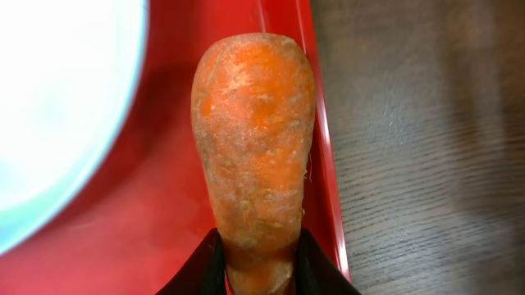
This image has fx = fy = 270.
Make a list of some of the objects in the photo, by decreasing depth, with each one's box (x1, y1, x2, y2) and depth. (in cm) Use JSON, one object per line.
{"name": "red tray", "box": [0, 0, 349, 295], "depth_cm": 10.9}
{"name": "white plate", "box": [0, 0, 148, 254], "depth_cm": 9.8}

